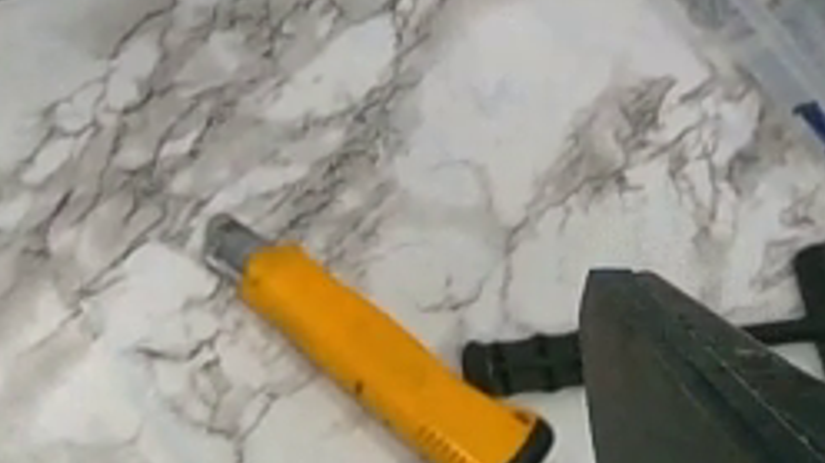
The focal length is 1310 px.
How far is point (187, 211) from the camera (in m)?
0.465
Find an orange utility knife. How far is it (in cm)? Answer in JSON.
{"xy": [467, 434], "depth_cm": 45.2}
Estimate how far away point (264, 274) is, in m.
0.451
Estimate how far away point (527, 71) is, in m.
0.559
